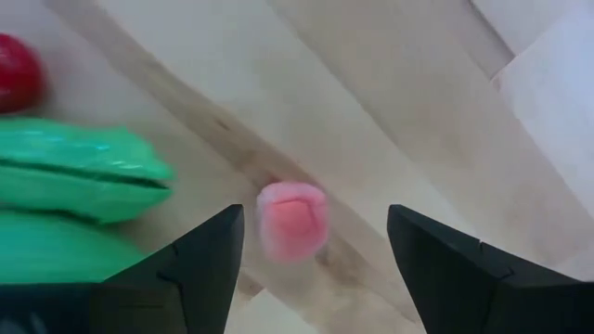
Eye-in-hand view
Operator: Compared with panning left, does panning the camera right carry less or more chance of the red ball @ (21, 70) blocking the middle of the view?
Robot: less
Operator: Would lifting the red ball straight up in the picture leave it on the left side of the image?
Robot: yes
